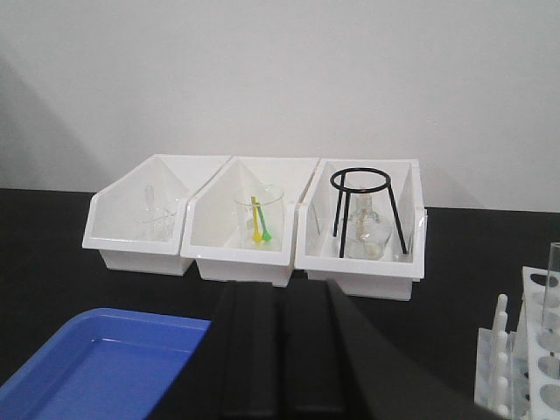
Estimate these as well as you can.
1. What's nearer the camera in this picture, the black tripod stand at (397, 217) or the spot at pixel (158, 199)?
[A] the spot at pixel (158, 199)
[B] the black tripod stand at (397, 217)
B
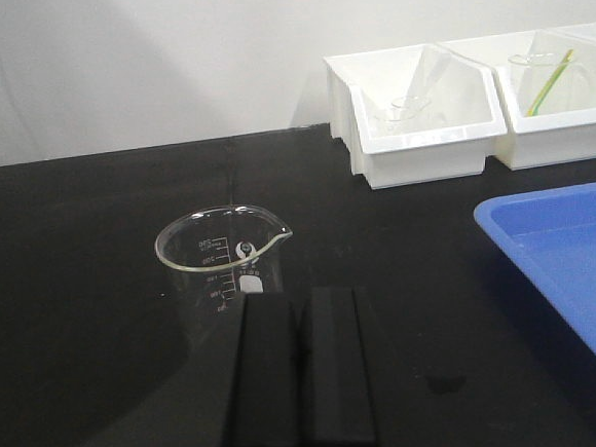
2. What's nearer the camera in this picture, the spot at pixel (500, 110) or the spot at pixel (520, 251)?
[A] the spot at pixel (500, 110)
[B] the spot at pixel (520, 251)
B
